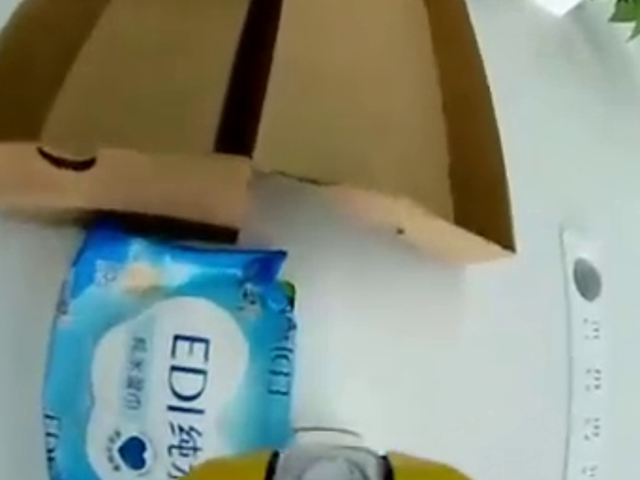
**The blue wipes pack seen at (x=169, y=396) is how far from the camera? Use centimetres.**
15.6 cm.

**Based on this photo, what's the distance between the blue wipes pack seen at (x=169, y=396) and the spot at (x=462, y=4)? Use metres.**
0.359 m.

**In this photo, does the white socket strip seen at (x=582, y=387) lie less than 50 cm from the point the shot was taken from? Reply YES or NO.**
YES.

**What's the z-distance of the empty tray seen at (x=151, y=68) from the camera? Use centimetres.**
24.5 cm.

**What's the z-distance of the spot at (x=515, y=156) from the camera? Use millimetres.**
307 mm.

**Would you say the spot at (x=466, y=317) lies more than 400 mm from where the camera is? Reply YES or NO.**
NO.

